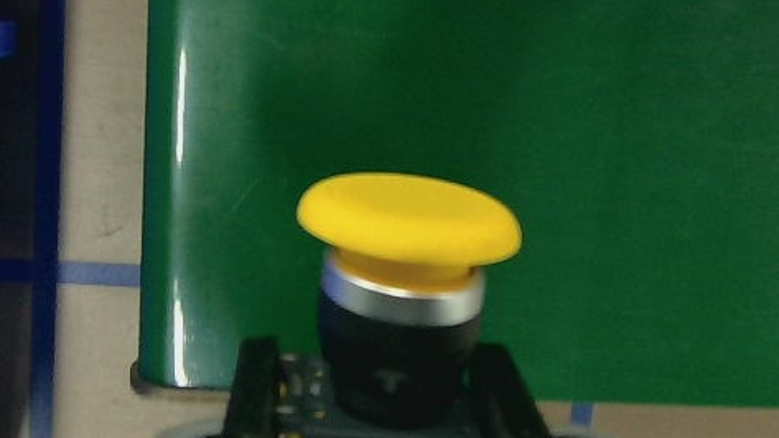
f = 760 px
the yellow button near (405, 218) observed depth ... 13.6 cm
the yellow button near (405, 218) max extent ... 4.2 cm
